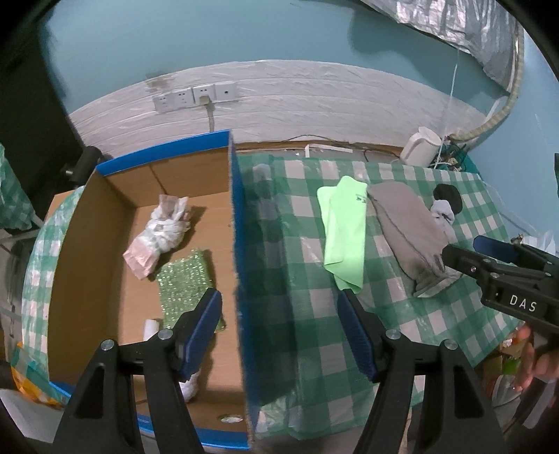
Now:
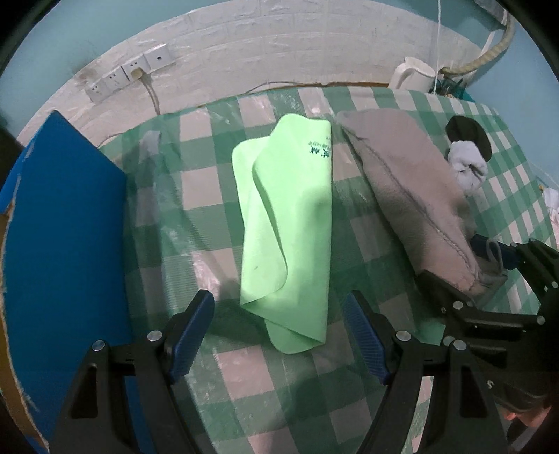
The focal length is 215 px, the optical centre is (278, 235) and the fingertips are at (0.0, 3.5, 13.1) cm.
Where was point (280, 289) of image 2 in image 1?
[341, 262]
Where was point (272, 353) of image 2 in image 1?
[336, 292]
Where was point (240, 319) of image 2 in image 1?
[322, 272]
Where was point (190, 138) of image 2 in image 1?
[292, 176]
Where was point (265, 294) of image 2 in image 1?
[335, 262]
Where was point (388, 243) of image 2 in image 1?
[390, 251]
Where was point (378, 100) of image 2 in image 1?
[393, 172]
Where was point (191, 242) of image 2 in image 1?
[299, 231]
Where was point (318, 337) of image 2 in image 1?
[359, 286]
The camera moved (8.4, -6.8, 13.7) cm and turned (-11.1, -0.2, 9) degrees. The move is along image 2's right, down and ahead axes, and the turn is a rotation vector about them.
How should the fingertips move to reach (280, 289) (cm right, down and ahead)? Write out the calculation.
Match in image 1: (341, 262)
Lens distortion: small
With the camera's turn undone = (341, 262) rotated by (11.1, 0.2, -9) degrees = (342, 210)
Shift in y = 210 - 289 = -79 px
Pixels from centre = 210 - 235 = -25 px
Depth = (focal length × move down - pixels from centre × move ahead) / shift = (215 × (-6.8) - (-25) × 13.7) / (-79) = (-1462 - (-342.5)) / (-79) = -1119.5 / (-79) = 14.2 cm
Right of the camera = (x - centre x) × depth / focal length = (280 - 278) × 14.2 / 215 = 0.1 cm
Down from the camera = (y - centre y) × depth / focal length = (289 - 235) × 14.2 / 215 = 3.6 cm
Offset = (right, down, depth) - fingertips = (0.1, 3.6, 14.2) - (0.0, 3.5, 13.1) = (0.1, 0.1, 1.1) cm
Between the fingers? maybe
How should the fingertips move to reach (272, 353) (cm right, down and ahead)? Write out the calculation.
Match in image 1: (336, 292)
Lens distortion: too large to triangulate
Estimated depth ≈ 12.6 cm
Right of the camera ≈ -0.4 cm
Down from the camera ≈ 7.8 cm
Offset = (right, down, depth) - fingertips = (-0.4, 7.8, 12.6) - (0.0, 3.5, 13.1) = (-0.4, 4.3, -0.5) cm
Between the fingers? no
